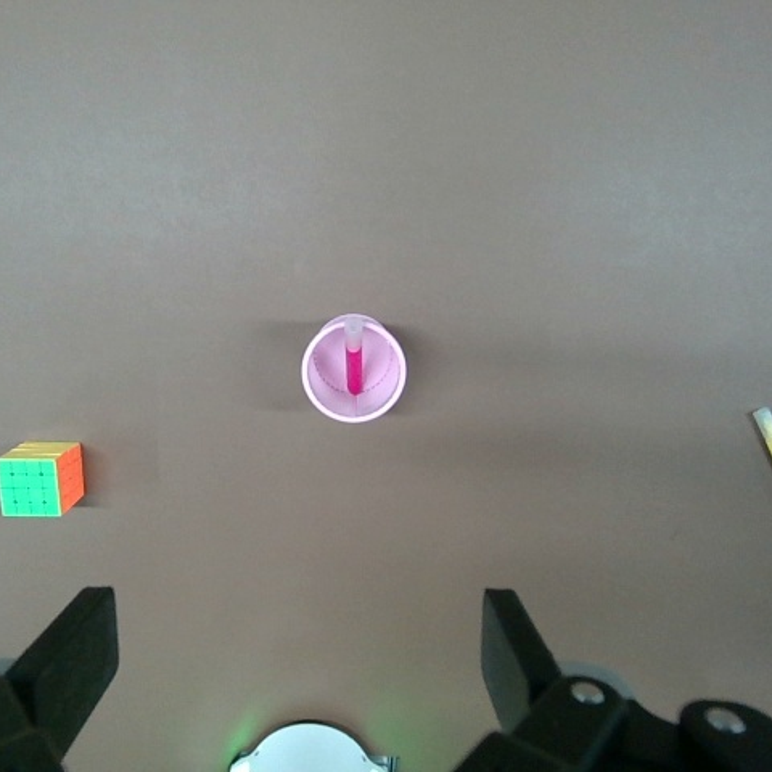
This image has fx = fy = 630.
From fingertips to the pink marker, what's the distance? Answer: 0.392 m
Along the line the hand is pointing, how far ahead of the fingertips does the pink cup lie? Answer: 0.412 m
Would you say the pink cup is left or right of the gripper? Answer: right
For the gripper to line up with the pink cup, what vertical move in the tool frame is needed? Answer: 0.017 m up
